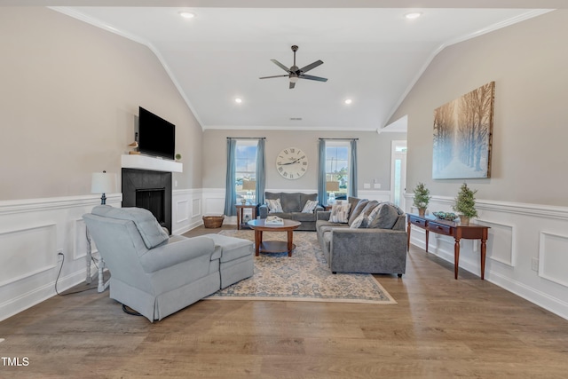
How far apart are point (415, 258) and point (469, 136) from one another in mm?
1963

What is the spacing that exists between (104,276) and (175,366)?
209 centimetres

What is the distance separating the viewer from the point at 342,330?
196cm

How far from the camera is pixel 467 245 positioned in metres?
3.35

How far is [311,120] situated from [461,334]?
535 cm

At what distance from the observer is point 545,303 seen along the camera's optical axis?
2.37m

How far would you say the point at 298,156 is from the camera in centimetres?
669

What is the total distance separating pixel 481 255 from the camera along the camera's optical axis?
2969 mm

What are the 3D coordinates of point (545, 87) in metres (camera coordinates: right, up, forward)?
(2.69, 1.05, 2.45)

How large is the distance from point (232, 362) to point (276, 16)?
12.3 ft

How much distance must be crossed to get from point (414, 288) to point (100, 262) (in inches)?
137

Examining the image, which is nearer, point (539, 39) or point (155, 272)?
point (155, 272)

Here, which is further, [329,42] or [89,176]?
[329,42]

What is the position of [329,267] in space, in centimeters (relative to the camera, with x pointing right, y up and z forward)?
(62, -105, 322)

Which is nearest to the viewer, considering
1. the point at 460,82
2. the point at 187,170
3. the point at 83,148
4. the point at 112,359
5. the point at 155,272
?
the point at 112,359

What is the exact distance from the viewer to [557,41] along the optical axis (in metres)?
2.36

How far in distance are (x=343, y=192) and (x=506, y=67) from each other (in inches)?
172

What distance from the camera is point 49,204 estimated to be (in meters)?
2.41

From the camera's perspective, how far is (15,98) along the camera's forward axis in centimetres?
216

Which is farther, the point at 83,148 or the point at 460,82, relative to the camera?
the point at 460,82

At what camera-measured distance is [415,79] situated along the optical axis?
15.4 feet

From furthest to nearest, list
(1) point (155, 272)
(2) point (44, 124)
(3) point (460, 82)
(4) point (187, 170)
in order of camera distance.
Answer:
(4) point (187, 170) → (3) point (460, 82) → (2) point (44, 124) → (1) point (155, 272)

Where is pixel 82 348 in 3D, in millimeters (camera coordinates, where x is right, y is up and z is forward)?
(-1451, -1147, 1723)
